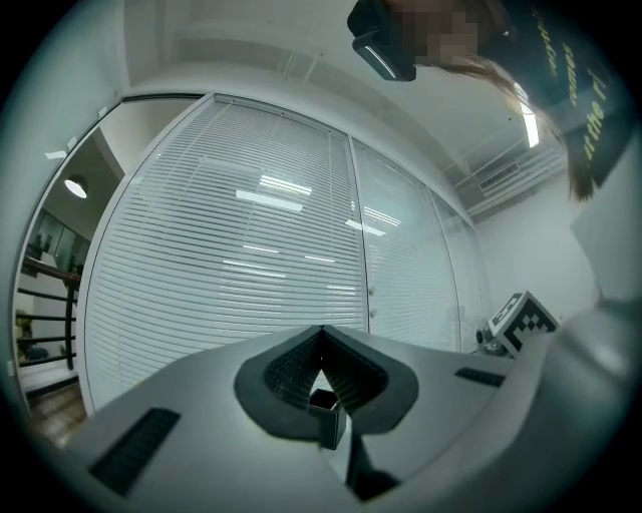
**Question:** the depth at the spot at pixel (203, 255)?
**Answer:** 42.5 cm.

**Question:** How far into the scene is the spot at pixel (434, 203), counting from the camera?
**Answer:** 141.3 cm.

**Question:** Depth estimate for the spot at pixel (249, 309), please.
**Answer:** 44.0 cm.

